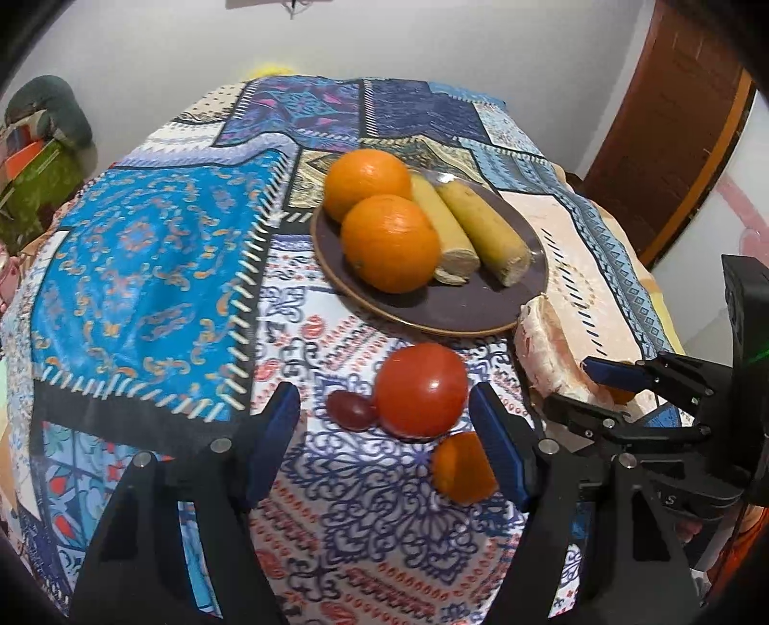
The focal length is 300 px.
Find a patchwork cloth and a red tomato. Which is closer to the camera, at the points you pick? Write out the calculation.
Patchwork cloth: at (143, 270), depth ≈ 16.0 cm
Red tomato: at (419, 390), depth ≈ 12.8 cm
Depths: 12.8 < 16.0
Answer: red tomato
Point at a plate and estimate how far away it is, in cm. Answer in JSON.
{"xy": [432, 313], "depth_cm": 19.0}
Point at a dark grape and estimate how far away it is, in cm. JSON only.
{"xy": [351, 410], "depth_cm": 14.1}
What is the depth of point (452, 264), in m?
0.197
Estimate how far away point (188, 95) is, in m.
0.755
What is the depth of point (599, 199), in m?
1.611
